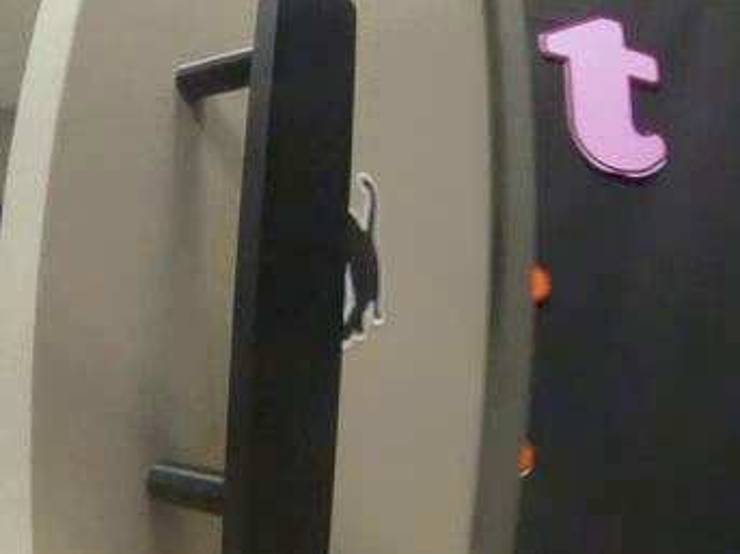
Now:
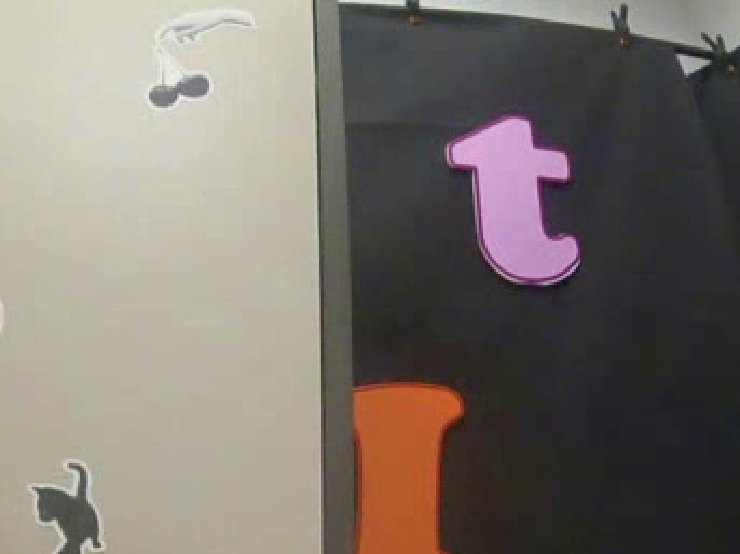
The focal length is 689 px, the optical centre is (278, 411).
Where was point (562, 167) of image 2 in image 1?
[651, 70]
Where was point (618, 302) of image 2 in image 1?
[700, 205]
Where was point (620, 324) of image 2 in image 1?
[702, 226]
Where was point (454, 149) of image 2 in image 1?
[548, 39]
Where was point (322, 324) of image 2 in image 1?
[511, 125]
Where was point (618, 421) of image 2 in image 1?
[695, 323]
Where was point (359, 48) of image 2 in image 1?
out of view
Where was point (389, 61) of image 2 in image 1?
out of view
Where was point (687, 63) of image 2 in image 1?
out of view
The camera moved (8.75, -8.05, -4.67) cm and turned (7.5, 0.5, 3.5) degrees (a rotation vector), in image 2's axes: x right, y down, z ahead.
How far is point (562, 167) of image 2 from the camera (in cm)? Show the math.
In image 1: (651, 70)
Lens distortion: too large to triangulate
Depth by eye ~ 92.6 cm
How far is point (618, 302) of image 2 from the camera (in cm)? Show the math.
In image 1: (700, 205)
Lens distortion: too large to triangulate
Depth by eye ~ 90.7 cm
